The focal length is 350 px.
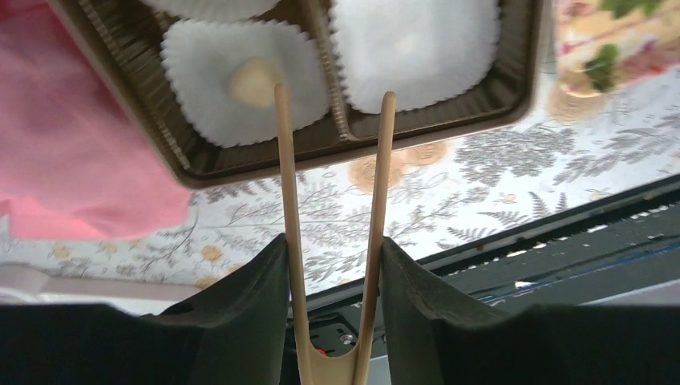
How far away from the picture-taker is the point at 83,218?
7.81 inches

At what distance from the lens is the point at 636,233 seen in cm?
31.4

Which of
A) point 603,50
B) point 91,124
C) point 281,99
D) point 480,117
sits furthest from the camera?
point 603,50

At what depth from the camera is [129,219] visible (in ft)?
0.666

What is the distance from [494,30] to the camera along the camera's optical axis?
0.606 feet

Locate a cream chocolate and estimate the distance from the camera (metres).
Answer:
(252, 79), 0.210 metres

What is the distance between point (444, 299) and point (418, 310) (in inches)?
0.45

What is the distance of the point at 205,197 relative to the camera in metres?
0.280

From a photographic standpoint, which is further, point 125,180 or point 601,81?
point 601,81

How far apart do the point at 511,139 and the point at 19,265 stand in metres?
0.454

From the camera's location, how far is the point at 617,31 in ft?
0.659

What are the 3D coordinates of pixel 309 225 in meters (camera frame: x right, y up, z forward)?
(-0.028, -0.026, 0.302)

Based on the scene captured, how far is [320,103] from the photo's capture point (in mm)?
219

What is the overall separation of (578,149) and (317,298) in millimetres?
277

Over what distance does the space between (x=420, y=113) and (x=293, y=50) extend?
0.276 feet

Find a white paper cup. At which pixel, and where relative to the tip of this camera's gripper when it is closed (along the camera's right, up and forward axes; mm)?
[208,104], offset (-79, 75, 60)

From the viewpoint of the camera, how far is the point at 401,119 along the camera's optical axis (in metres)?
0.197

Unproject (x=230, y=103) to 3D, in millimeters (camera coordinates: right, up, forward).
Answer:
(-70, 58, 216)

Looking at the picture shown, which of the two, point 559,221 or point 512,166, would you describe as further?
point 559,221
